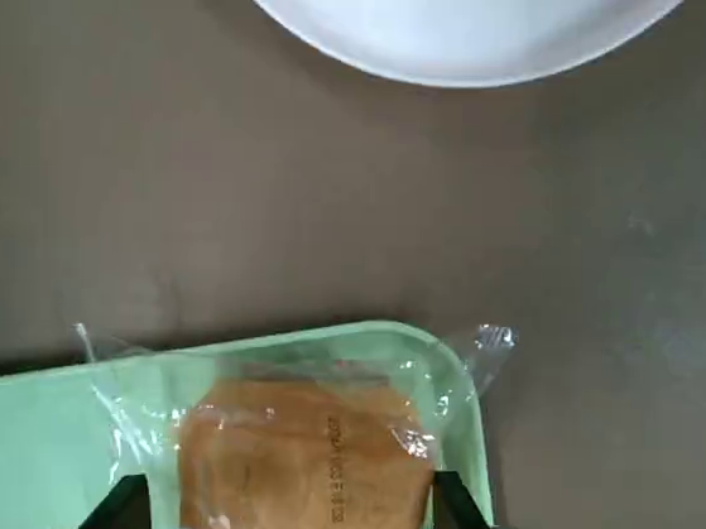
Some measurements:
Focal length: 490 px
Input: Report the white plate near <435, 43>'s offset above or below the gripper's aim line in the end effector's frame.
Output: Up 14.0 cm
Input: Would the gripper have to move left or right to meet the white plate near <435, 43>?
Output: Right
